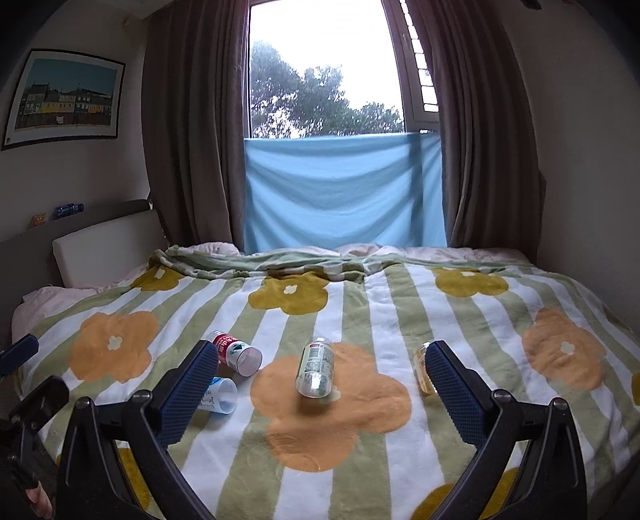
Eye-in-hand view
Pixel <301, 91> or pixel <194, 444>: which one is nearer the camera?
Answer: pixel <194, 444>
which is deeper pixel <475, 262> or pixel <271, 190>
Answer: pixel <271, 190>
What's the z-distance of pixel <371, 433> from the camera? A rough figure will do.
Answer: ~28 cm
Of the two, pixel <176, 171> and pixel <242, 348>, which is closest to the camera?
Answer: pixel <242, 348>
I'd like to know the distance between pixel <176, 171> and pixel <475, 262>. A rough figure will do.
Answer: ~147 cm
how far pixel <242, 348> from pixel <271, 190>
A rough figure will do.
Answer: ~98 cm
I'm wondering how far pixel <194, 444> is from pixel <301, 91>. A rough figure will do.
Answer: ~155 cm
